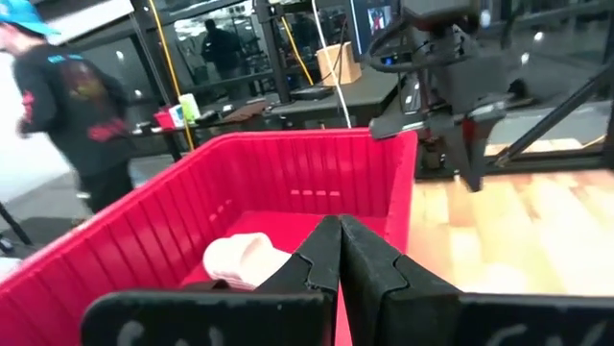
How far back from the lens is the spot at pixel (170, 275)? Tell me briefly.
=> Measured from the camera, the spot at pixel (170, 275) is 0.564 m away.
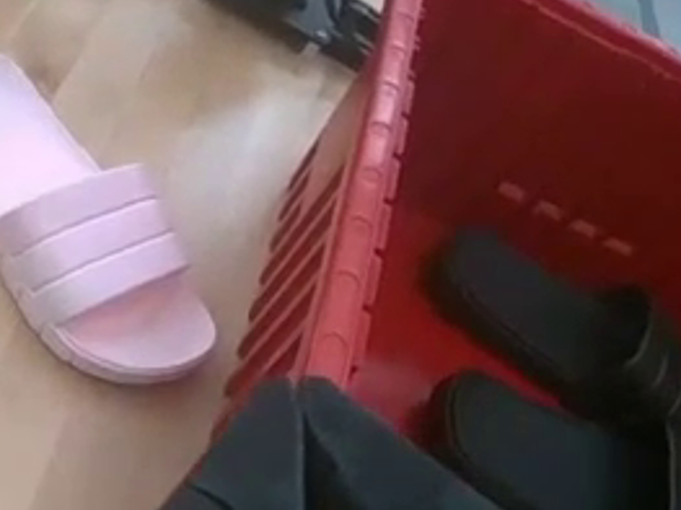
How far back from the lens is the spot at pixel (350, 32)? Tell me briefly.
=> Measured from the camera, the spot at pixel (350, 32) is 0.777 m away.
